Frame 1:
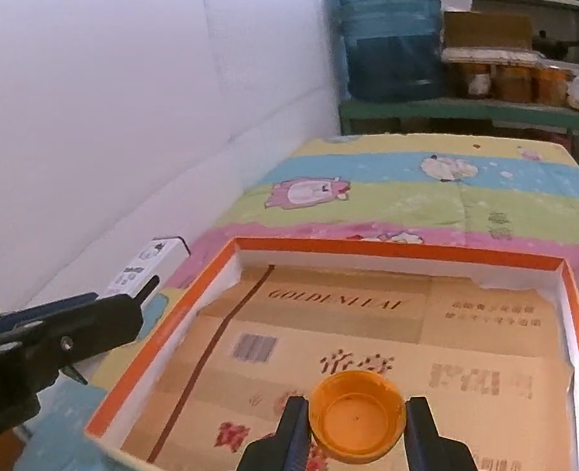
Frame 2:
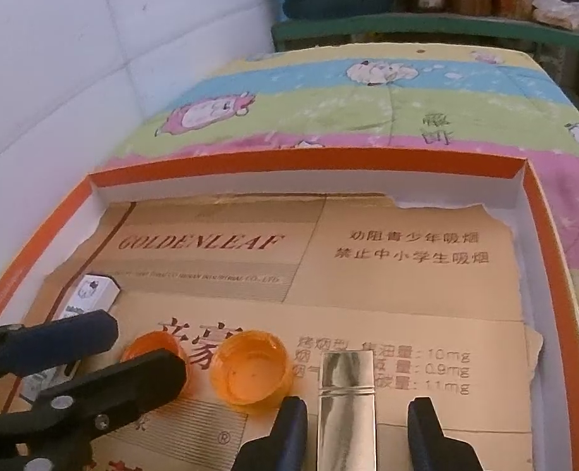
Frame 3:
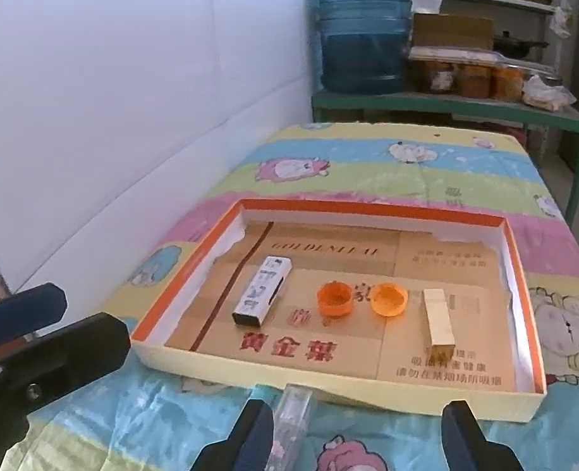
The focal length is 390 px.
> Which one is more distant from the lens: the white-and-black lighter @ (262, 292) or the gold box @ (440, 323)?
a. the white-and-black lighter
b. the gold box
a
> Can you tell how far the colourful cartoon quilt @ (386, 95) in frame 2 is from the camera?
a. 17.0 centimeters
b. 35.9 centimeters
b
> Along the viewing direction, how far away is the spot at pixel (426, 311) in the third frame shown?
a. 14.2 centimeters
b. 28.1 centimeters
b
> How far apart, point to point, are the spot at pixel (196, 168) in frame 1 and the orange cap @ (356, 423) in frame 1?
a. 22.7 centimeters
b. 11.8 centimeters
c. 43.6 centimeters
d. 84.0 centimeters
c
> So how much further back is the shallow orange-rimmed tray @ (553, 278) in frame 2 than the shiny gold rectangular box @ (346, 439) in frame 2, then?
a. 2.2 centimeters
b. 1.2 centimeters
a
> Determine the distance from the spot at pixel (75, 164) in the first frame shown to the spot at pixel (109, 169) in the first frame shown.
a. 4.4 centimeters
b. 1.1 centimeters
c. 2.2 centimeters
a
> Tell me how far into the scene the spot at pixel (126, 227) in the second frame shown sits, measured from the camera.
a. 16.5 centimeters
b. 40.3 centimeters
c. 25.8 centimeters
c
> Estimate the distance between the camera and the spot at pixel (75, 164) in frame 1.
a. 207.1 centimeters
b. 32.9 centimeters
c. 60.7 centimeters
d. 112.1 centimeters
b
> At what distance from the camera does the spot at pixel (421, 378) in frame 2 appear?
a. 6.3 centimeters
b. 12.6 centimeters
b
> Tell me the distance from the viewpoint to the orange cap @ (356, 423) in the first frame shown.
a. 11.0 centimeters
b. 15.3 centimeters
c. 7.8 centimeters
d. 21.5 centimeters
a
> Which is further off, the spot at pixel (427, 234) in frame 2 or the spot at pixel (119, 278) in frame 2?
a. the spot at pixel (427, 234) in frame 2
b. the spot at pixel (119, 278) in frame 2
b
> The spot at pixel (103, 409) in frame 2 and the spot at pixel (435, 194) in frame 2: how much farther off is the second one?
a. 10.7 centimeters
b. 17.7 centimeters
a
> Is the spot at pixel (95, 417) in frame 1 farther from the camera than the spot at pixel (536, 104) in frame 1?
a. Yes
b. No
b
